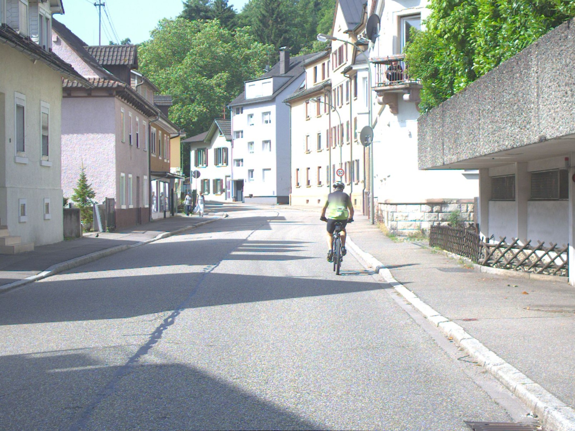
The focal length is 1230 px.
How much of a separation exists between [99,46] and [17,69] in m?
28.4

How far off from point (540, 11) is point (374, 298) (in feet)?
15.7

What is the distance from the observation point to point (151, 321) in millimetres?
14651

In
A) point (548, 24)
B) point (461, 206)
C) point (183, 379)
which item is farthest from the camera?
point (461, 206)

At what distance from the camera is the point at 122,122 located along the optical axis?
48.6 m

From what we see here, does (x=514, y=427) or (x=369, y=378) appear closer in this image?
(x=514, y=427)

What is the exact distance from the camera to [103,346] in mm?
12245

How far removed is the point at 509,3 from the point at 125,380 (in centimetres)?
1122

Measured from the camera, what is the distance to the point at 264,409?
862cm

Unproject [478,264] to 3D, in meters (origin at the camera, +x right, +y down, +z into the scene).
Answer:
(3.64, 0.92, 23.49)

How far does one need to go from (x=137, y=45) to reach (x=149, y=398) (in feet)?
168

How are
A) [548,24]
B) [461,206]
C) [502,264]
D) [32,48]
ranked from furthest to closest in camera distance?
1. [461,206]
2. [32,48]
3. [502,264]
4. [548,24]

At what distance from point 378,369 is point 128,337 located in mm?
3284

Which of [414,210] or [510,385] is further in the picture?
[414,210]

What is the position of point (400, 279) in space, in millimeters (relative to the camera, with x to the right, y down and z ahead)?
(1974, 1118, 21573)

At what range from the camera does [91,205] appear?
153ft

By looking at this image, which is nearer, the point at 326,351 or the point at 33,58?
the point at 326,351

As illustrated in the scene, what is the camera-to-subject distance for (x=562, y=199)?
23.9 meters

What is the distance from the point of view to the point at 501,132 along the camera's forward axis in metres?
19.9

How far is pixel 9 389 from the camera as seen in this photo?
9.64 meters

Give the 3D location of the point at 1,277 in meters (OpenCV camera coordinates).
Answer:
(-5.52, 1.20, 23.70)

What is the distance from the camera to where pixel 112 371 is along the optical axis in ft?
34.3

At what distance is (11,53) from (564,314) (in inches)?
768
